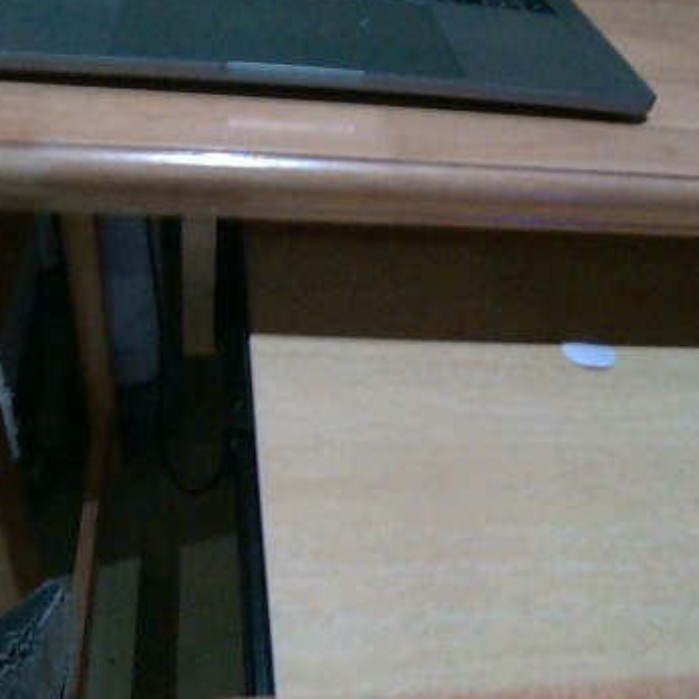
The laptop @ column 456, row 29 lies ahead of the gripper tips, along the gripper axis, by 32 cm.
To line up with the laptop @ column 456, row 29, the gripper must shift right.
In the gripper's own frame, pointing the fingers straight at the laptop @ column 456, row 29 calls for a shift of 5 cm right and 6 cm up.
